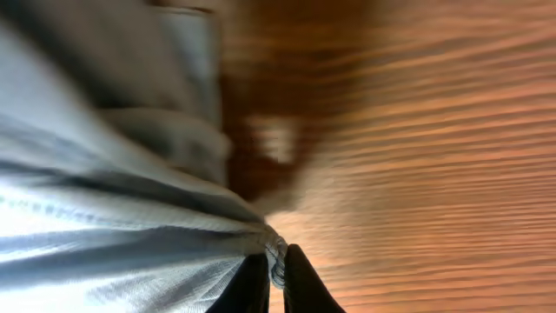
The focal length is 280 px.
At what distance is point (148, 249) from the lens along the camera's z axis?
0.335 feet

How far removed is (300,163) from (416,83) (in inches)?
1.65

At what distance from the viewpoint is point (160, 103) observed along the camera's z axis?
8.0cm

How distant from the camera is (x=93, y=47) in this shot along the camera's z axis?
0.230 ft

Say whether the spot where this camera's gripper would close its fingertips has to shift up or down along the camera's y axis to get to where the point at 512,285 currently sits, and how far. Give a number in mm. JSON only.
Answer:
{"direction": "down", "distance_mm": 27}

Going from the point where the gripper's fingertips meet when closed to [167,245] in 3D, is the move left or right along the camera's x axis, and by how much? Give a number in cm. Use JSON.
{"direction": "left", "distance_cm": 3.9}

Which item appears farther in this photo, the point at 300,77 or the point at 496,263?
the point at 496,263

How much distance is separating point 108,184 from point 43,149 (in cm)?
2.0

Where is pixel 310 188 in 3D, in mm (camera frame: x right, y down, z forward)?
(12, 12, 100)

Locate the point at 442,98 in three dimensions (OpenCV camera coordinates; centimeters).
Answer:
(4.8, -1.6, 8.0)

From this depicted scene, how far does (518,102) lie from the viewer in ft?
0.27

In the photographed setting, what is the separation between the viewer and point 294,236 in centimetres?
11.5

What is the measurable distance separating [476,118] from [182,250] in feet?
0.35

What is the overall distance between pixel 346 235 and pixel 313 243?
1.4cm

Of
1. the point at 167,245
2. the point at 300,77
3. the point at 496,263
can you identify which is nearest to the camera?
the point at 300,77

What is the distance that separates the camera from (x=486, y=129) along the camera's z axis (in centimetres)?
8.6

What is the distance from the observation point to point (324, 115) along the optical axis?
84 mm

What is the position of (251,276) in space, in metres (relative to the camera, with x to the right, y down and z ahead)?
(-0.006, 0.030, 0.069)

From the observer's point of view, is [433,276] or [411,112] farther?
[433,276]

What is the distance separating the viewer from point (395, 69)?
76mm

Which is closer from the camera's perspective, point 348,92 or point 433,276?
point 348,92

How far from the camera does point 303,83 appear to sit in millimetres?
79

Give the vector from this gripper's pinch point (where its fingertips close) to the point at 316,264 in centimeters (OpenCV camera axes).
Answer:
(1.8, 1.4, 3.0)

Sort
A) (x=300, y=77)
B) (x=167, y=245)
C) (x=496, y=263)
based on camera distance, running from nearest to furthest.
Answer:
(x=300, y=77) < (x=167, y=245) < (x=496, y=263)

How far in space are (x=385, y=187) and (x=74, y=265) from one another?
0.393 ft

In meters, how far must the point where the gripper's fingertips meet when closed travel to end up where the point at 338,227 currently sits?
0.03

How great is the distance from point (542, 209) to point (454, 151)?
0.05 meters
